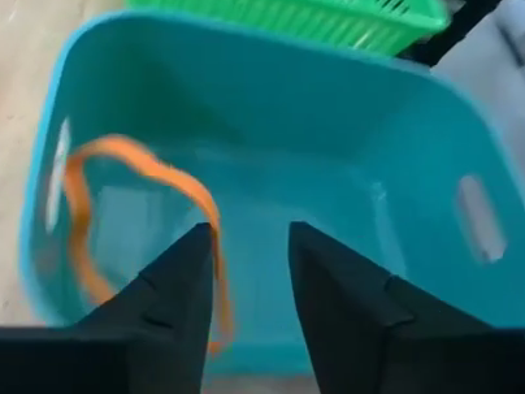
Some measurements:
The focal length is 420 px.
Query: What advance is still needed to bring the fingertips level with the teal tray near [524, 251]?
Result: approx. 1.8cm
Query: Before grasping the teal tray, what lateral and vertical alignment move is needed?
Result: right: 8.7cm; down: 1.5cm
